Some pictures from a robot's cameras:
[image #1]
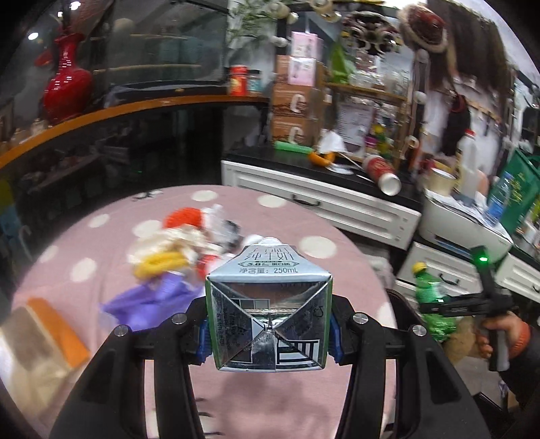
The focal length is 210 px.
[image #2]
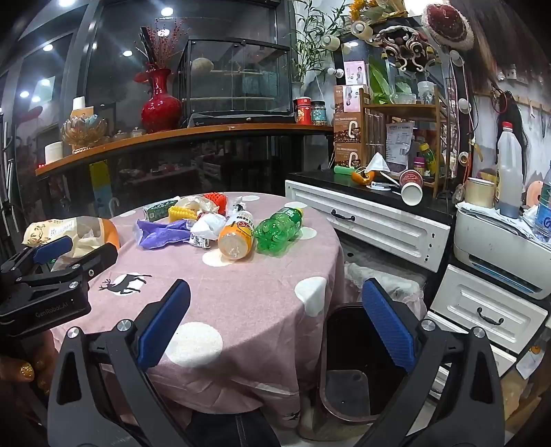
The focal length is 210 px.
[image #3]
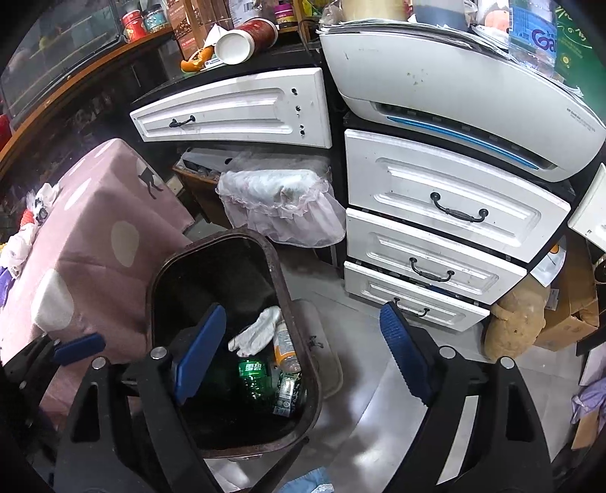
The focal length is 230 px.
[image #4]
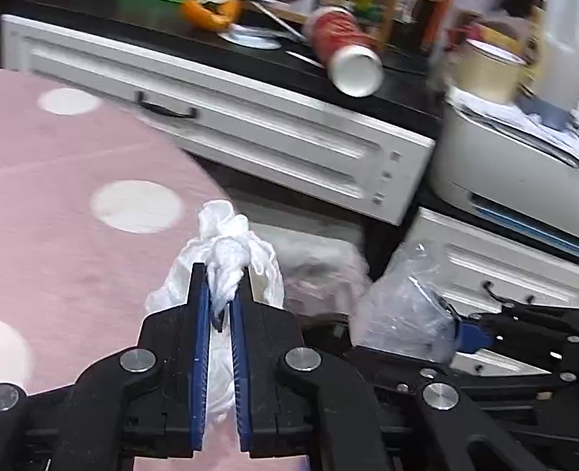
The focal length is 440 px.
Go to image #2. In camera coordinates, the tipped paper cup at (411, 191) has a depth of 49.2 cm.
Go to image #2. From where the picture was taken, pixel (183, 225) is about 42.5 cm away.
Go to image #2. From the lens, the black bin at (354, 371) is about 49.5 cm away.
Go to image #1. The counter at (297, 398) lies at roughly 16.2 cm from the camera.
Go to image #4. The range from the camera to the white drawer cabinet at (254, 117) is 62.0 cm.
